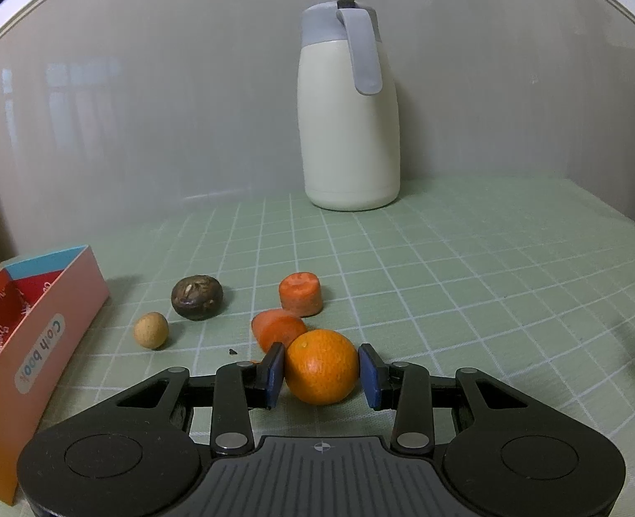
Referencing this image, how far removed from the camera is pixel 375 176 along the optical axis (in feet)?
1.18

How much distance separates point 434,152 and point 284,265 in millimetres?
350

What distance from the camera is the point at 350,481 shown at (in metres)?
0.05

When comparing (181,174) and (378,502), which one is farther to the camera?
(181,174)

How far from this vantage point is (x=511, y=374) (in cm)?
14.8

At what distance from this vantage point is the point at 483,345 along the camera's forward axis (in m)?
0.17

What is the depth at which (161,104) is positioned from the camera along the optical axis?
0.41 meters

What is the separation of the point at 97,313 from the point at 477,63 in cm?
64.0

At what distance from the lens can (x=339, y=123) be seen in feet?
1.07

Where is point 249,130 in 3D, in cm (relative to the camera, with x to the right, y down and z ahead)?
(-10.5, -19.7, 44.2)

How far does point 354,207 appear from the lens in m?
0.37

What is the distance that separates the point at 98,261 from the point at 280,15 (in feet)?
1.45

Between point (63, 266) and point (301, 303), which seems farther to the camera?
point (63, 266)

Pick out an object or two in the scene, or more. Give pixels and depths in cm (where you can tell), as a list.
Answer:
- green checked table [468, 280]: 23.3 cm
- brown nut [152, 330]: 18.8 cm
- pink box [41, 334]
- dark round fruit [196, 297]: 21.6 cm

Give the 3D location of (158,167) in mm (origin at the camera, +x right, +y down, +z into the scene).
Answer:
(-265, -154, 452)

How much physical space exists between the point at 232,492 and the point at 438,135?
53.4cm

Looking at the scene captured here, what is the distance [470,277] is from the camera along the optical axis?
0.24 metres

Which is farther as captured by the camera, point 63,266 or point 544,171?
point 544,171
